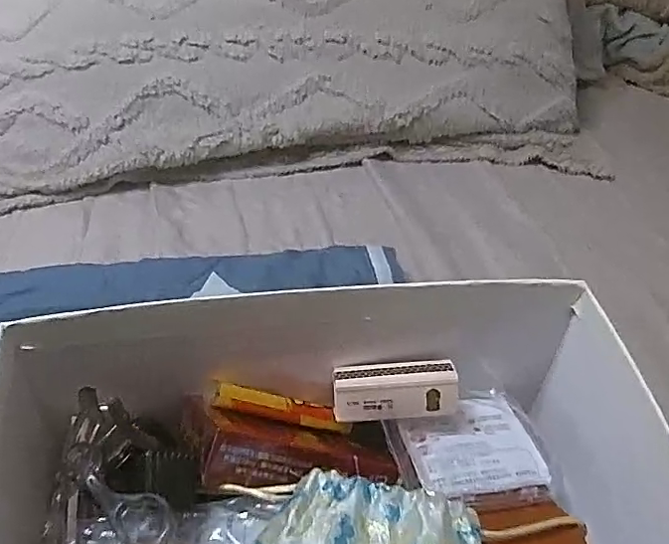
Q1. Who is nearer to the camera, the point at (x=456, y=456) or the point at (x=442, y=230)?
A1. point at (x=456, y=456)

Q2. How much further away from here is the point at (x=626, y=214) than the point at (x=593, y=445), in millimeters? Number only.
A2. 286

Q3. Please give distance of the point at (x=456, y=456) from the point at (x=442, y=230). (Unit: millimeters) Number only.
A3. 264

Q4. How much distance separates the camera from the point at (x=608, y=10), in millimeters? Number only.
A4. 747

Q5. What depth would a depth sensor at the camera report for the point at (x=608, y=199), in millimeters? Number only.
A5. 565

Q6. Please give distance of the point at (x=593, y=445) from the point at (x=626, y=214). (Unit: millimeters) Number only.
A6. 356

